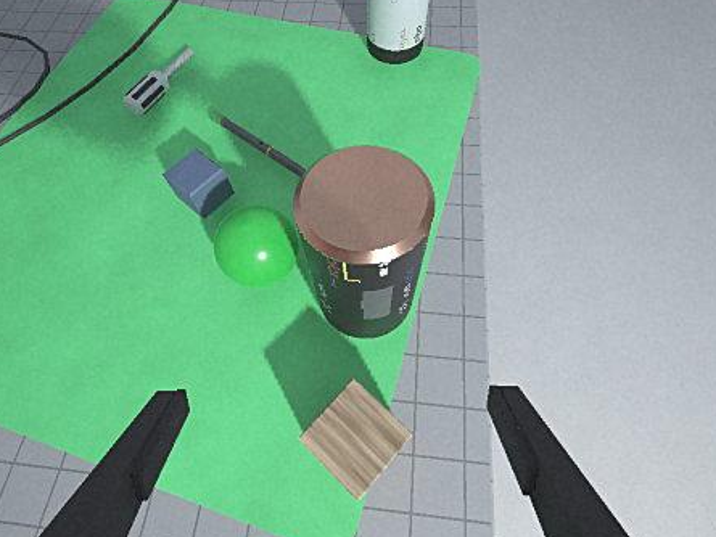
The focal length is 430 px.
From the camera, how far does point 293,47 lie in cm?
41.9

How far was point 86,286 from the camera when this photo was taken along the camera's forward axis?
31.2 centimetres

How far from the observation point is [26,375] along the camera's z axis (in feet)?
0.936

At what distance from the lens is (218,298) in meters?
0.306

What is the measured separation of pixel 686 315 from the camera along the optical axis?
0.945m

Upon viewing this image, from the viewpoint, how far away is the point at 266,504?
0.821ft

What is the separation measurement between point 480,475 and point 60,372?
27.9 centimetres

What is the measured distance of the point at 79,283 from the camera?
31.4 cm

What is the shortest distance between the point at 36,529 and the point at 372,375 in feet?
0.708

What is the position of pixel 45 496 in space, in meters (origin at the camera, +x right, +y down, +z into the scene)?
(-0.188, 0.137, 0.256)

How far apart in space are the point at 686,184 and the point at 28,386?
1354mm

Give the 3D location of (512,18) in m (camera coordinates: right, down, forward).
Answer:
(0.498, -0.809, 1.383)

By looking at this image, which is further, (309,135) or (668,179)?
(668,179)

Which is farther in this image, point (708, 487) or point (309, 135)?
point (708, 487)

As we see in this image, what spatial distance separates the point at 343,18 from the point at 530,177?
0.814 m

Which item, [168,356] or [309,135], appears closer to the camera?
[168,356]

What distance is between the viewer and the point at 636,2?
140.1 centimetres

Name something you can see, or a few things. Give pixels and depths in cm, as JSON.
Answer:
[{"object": "bottle", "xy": [398, 5], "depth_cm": 35.4}, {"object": "can", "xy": [364, 235], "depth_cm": 18.6}, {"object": "block", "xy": [200, 184], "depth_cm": 31.0}, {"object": "pencil", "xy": [258, 143], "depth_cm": 35.6}, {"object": "cube", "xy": [356, 438], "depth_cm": 22.5}, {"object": "screwdriver", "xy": [153, 86], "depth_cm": 37.7}]
